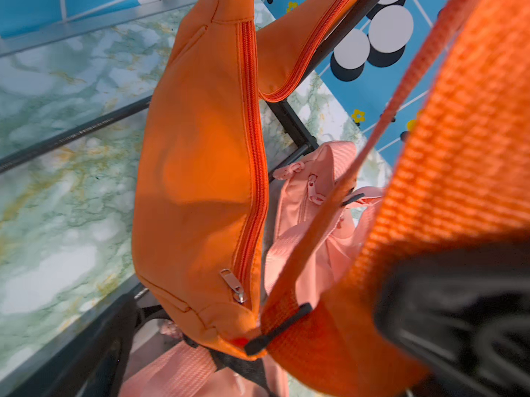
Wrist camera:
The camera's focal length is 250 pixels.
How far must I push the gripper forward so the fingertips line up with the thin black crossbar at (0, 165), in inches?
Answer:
6.9 inches
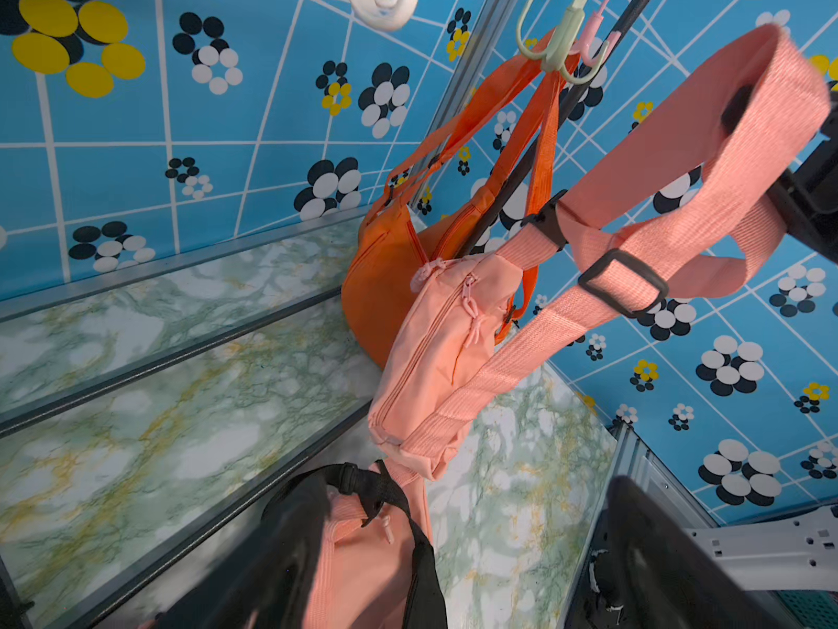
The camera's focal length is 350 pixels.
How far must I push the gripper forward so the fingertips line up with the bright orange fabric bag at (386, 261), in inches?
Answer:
16.4 inches
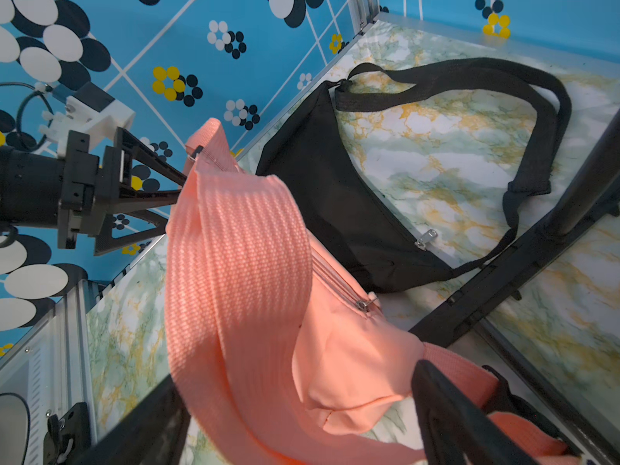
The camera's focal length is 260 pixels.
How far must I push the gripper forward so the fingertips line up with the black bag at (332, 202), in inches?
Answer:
9.7 inches
